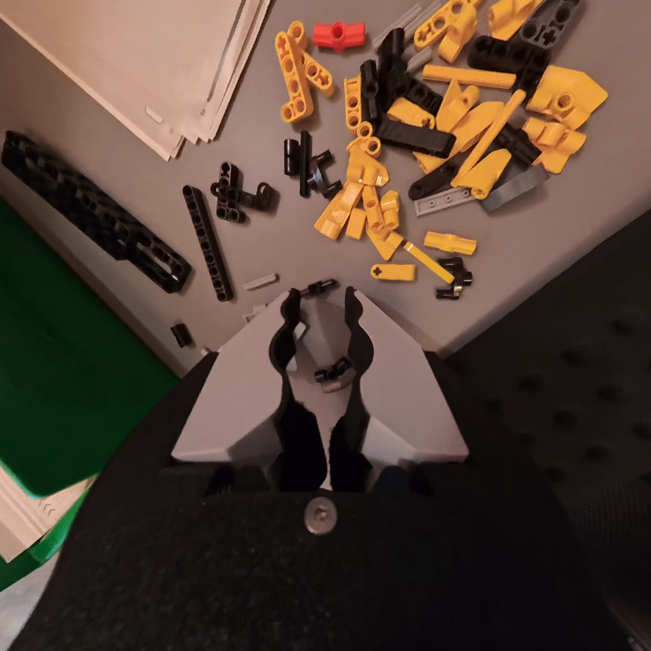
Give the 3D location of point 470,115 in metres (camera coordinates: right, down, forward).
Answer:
(0.065, -0.095, 0.123)

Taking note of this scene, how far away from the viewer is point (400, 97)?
0.416 ft

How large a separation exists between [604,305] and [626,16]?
0.115m

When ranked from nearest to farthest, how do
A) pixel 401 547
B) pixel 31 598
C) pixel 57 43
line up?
1. pixel 401 547
2. pixel 57 43
3. pixel 31 598

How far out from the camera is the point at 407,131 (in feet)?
0.416

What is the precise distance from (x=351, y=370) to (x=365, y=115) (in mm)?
137

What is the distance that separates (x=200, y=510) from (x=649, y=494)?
10.53 inches

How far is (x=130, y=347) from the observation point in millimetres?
197

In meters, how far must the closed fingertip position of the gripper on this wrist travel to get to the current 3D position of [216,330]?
0.088

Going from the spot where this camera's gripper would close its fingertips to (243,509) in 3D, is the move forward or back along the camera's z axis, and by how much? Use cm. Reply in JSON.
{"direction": "back", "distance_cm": 10.2}

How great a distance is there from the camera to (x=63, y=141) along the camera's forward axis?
183mm

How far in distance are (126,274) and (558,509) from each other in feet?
0.818

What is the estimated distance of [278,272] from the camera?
6.73 inches

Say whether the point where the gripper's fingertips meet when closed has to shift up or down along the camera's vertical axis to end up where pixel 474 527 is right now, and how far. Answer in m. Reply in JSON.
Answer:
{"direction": "down", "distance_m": 0.050}

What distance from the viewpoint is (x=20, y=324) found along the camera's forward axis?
0.150m

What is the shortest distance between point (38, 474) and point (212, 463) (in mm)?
113

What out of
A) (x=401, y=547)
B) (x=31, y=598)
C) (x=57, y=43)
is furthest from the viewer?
(x=31, y=598)

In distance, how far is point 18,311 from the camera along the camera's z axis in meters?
0.155

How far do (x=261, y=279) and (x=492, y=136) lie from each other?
13.5cm

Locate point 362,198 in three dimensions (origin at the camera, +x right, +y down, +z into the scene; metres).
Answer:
(0.019, -0.066, 0.142)

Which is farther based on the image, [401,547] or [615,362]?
[615,362]

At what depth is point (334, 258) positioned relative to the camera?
0.527ft

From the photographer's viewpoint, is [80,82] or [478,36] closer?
[478,36]

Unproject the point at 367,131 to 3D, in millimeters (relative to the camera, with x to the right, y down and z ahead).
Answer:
(21, -99, 139)

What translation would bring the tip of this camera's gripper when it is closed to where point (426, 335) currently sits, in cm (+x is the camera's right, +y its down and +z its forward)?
(5.9, 2.0, 0.6)

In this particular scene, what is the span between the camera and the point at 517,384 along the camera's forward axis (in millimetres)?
133
